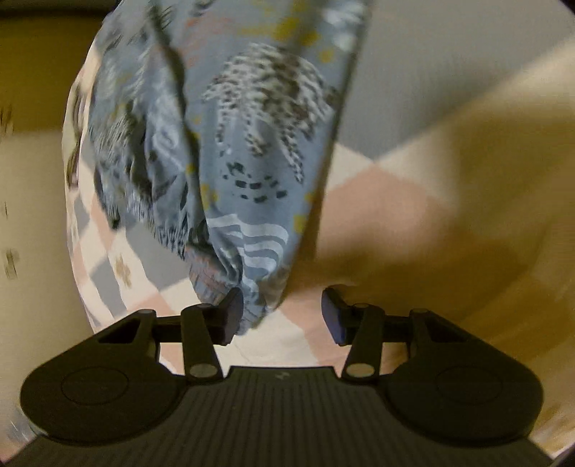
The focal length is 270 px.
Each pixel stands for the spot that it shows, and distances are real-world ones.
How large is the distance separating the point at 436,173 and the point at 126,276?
33.3 cm

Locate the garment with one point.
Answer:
(230, 151)

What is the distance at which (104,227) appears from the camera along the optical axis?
0.336 meters

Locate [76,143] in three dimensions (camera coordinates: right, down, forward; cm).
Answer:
(-44.7, -18.7, 42.6)

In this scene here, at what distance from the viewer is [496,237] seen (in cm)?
8.3

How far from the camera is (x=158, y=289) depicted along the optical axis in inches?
9.27

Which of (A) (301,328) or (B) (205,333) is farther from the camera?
(A) (301,328)

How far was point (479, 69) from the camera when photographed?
0.228ft

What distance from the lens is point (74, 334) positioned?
1.395 metres

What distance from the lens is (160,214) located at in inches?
7.97

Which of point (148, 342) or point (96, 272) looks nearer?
point (148, 342)

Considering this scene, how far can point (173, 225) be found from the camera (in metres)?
0.194

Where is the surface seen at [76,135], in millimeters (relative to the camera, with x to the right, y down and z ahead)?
(-446, -203, 420)

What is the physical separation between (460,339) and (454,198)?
5.6 centimetres

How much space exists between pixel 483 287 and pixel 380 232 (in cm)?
5.5

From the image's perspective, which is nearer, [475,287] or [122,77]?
[475,287]

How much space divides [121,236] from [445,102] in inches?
12.96

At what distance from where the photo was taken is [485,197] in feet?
0.274
